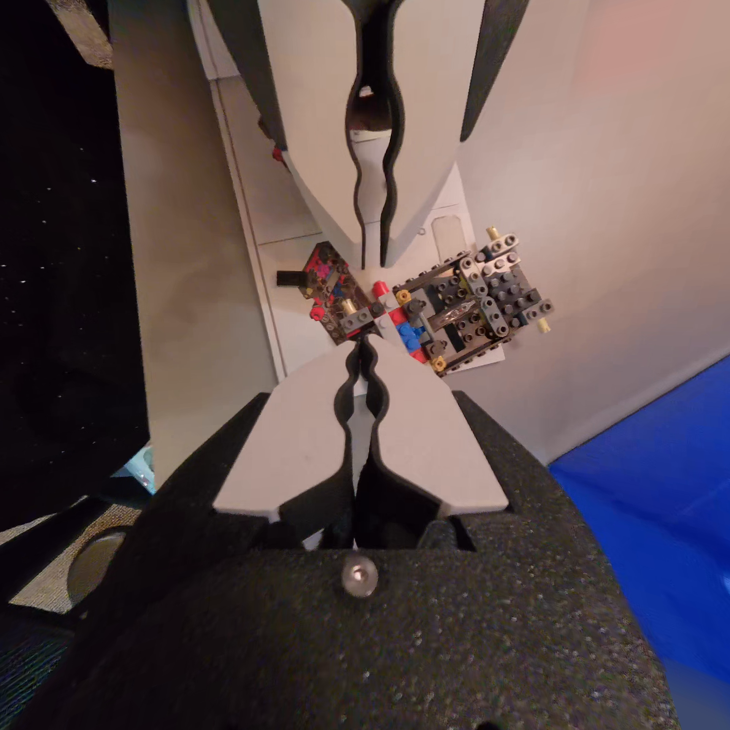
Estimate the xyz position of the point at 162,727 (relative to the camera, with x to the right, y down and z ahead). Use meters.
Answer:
(-0.024, 0.043, 0.037)

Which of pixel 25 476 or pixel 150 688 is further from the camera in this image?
pixel 25 476

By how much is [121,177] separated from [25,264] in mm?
69

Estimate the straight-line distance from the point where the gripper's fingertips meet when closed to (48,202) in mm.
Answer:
189

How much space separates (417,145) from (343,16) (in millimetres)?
39

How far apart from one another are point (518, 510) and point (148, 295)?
0.640 ft

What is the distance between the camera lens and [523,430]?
17.8 centimetres

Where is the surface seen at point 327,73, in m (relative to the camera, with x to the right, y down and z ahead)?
(-0.011, -0.089, 0.094)

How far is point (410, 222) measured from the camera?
0.414 ft

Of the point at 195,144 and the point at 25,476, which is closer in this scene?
the point at 195,144

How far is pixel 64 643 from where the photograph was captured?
0.196 metres

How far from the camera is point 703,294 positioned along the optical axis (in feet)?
0.611

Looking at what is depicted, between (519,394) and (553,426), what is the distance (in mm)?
27

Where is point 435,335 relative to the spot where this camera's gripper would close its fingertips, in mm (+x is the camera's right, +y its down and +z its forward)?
(40, -7, 25)

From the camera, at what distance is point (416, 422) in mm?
84

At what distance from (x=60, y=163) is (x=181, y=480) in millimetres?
209

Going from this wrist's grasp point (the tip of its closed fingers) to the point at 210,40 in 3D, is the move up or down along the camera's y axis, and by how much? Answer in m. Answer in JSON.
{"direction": "up", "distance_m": 0.169}

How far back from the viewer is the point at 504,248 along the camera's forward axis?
0.547ft

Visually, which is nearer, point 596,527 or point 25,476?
point 596,527

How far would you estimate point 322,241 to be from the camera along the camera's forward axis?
0.562 ft

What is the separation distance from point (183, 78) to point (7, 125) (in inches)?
3.68

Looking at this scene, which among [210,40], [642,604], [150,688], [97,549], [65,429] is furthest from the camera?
[97,549]

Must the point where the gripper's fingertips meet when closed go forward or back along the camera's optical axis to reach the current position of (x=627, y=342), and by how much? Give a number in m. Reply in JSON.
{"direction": "forward", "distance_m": 0.039}

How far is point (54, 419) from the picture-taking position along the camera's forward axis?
204mm

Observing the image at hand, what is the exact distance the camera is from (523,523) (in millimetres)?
61

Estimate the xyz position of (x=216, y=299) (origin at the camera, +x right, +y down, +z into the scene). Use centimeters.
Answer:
(-8.2, -3.6, 16.9)

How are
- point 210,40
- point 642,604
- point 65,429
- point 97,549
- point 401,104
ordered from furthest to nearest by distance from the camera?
point 97,549, point 65,429, point 210,40, point 642,604, point 401,104
